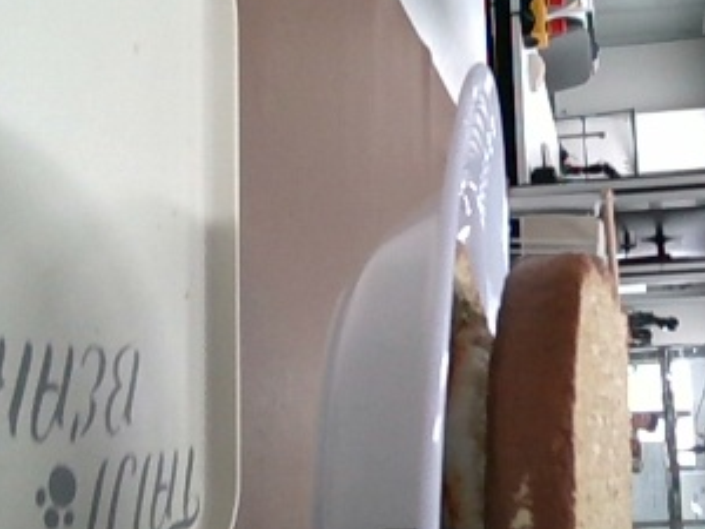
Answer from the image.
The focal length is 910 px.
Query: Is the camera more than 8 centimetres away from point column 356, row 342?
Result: yes
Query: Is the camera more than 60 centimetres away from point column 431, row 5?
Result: yes
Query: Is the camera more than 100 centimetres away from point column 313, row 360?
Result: no
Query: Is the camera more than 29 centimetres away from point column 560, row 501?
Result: no
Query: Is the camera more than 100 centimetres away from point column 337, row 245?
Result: no
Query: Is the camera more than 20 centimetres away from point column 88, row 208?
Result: yes
